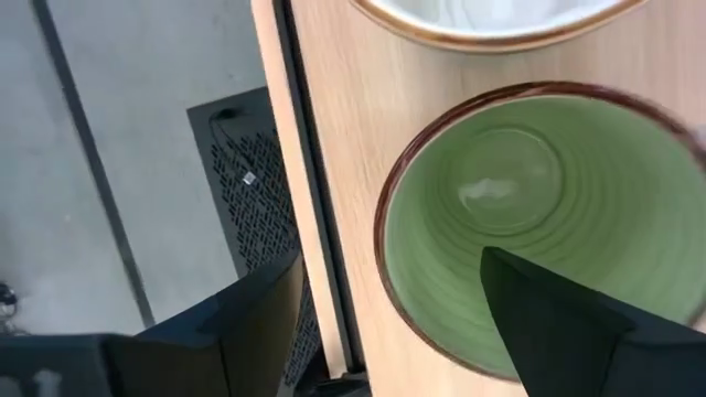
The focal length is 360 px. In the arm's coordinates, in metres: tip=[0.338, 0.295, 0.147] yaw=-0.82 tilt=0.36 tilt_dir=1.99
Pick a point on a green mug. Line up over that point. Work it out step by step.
Green mug: pixel (549, 172)
Going straight down, the gripper lands at: (395, 255)
Gap right in the picture ≈ 0.058 m
Gap up in the picture ≈ 0.015 m
Picture right, in the arm's axes = (cos(yaw), sin(yaw)) = (cos(-0.82), sin(-0.82)) = (0.682, -0.731)
Picture up, in the arm's axes = (-sin(yaw), cos(yaw)) = (0.731, 0.682)
Move = gap right · picture right + gap up · picture up = 0.058 · (0.682, -0.731) + 0.015 · (0.731, 0.682) = (0.051, -0.032) m
New position = tip + move = (0.338, 0.295) + (0.051, -0.032) = (0.389, 0.263) m
Distance to move = √(0.051² + (-0.032)²) = 0.060 m
Lined up before the move (within 0.02 m)? 0.060 ≥ 0.02, so no
